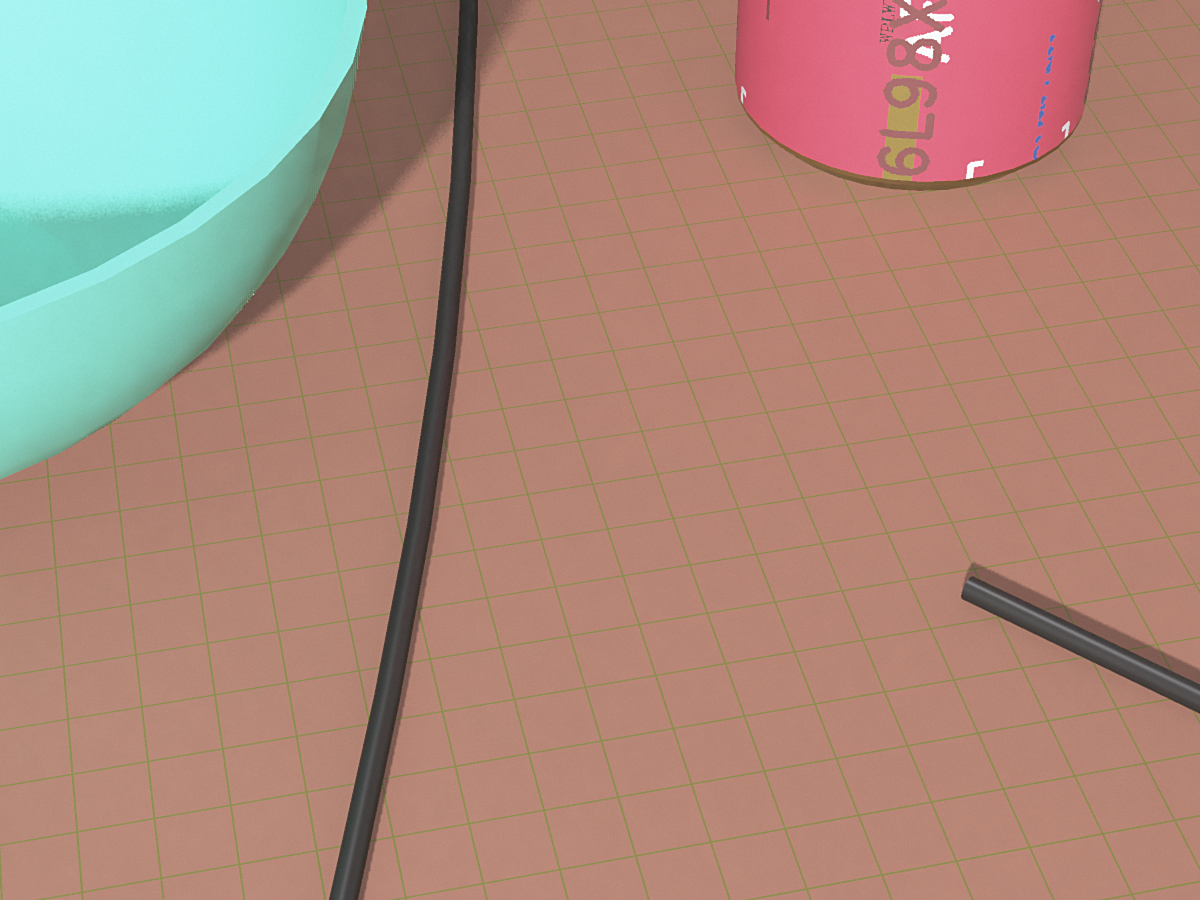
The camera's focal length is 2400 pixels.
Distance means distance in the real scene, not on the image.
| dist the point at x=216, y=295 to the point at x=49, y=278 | 0.08 m |
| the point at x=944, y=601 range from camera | 0.36 m |
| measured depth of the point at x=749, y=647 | 0.35 m |
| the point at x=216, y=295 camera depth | 0.34 m |
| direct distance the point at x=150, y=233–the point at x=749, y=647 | 0.14 m |
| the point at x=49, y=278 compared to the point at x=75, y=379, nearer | The point at x=75, y=379 |
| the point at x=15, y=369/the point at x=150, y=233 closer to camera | The point at x=15, y=369 |
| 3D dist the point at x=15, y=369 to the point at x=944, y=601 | 0.14 m |
